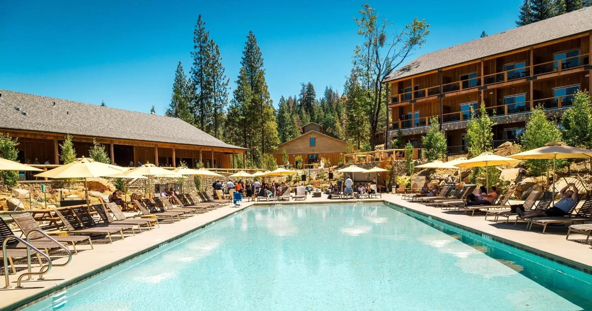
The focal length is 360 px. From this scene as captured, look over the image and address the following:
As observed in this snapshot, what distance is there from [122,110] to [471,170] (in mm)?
28779

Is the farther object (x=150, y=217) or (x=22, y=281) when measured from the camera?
(x=150, y=217)

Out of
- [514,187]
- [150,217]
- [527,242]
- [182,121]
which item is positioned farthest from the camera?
[182,121]

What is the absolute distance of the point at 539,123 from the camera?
18359mm

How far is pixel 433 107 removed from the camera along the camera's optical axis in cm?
3328

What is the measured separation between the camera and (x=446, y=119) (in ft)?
104

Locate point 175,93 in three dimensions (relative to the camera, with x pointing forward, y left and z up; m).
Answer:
(48.28, 16.14, 8.30)

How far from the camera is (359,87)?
4350 centimetres

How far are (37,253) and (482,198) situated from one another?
13638 millimetres

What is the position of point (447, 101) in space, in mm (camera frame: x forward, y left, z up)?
(32812, -13839, 4967)

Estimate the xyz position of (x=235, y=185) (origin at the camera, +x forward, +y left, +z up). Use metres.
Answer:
(27.84, 4.66, -2.32)

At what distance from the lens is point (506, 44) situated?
28.8m

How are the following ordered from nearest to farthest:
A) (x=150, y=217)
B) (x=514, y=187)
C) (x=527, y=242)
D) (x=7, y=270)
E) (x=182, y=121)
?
(x=7, y=270)
(x=527, y=242)
(x=150, y=217)
(x=514, y=187)
(x=182, y=121)

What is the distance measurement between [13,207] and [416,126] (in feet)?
101

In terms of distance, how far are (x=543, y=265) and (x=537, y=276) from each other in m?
0.44

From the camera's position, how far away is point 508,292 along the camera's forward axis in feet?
19.0

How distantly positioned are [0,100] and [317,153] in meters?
32.7

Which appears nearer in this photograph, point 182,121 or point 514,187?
point 514,187

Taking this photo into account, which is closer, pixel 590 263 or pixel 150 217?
pixel 590 263

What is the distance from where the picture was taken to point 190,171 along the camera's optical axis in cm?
1827

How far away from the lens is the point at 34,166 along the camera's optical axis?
60.8ft

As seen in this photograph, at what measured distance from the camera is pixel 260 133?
43719 mm

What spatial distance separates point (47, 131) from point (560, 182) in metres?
27.2
